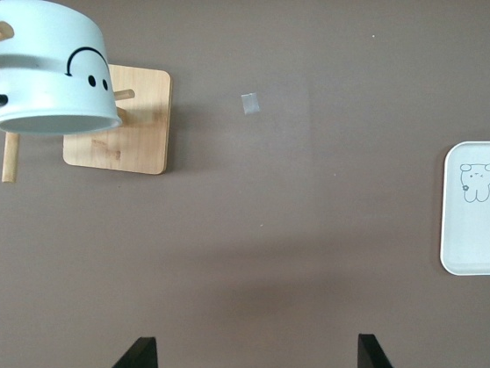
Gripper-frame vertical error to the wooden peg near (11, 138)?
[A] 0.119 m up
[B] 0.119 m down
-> [A]
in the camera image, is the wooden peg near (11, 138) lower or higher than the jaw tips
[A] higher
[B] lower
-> [A]
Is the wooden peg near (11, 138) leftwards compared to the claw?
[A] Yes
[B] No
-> [A]
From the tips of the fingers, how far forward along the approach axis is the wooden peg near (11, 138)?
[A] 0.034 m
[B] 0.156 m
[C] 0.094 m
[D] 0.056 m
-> [B]
